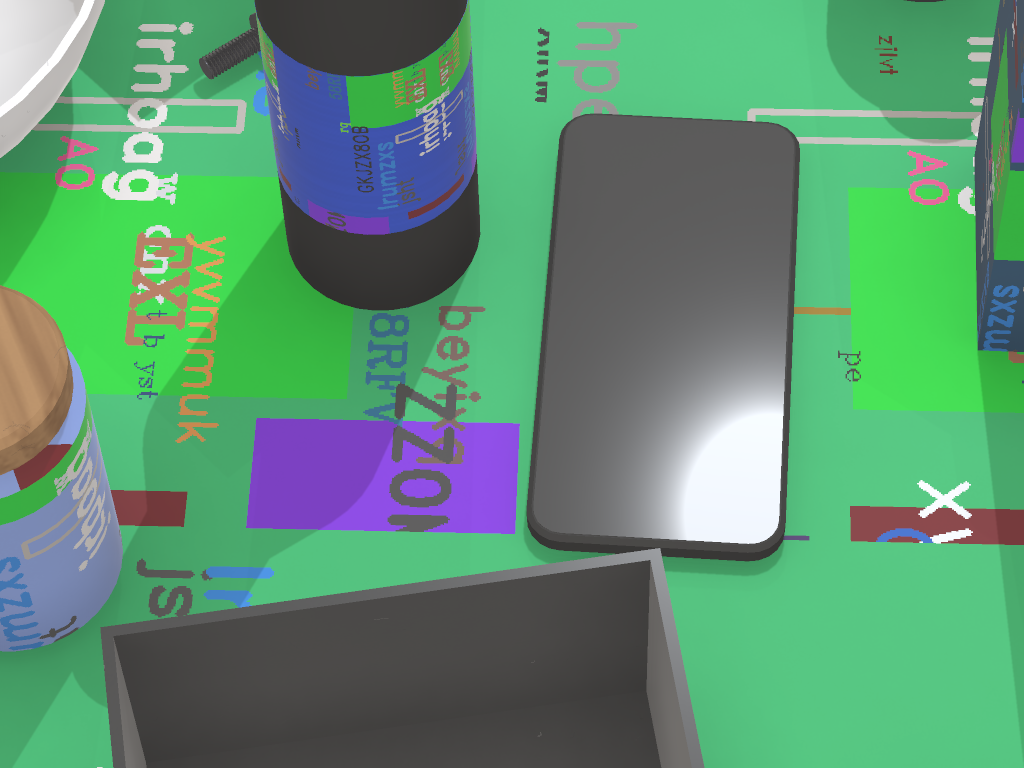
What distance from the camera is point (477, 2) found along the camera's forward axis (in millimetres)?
1060

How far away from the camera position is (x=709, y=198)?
1005 mm

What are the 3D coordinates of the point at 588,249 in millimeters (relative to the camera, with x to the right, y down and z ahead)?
(23, -41, 996)

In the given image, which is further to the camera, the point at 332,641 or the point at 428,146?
the point at 428,146

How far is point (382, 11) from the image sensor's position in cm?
87.8

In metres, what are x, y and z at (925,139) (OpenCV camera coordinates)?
(0.130, -0.077, 1.026)

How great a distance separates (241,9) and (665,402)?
0.207 m

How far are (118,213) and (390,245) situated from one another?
0.330 ft

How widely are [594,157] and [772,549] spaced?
0.482 feet

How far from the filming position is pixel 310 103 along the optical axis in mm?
915

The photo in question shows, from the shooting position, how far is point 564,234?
99.9 centimetres

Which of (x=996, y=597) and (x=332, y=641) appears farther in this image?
(x=996, y=597)

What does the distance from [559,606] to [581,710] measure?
0.185ft

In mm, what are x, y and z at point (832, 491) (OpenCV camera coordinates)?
(94, 31, 957)

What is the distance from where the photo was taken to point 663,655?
2.814 feet

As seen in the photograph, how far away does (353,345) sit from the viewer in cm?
98.9

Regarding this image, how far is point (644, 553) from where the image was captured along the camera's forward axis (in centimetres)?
85.9

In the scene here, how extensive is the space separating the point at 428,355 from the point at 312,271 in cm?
4.4

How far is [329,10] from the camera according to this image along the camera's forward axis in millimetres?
878

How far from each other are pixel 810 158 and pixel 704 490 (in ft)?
0.430

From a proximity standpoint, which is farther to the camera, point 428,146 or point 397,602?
point 428,146
